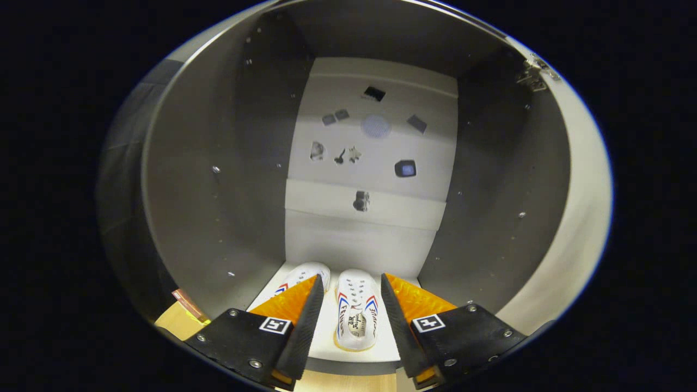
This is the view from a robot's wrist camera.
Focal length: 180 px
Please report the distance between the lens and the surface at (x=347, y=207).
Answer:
Approximately 36.1 centimetres.
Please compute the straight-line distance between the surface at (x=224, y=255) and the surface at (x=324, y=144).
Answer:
Approximately 28.9 centimetres.
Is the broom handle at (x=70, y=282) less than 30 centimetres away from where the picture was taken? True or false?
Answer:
I can't tell, because I don't see any broom handle.
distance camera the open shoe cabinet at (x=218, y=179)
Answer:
Approximately 16.1 centimetres.
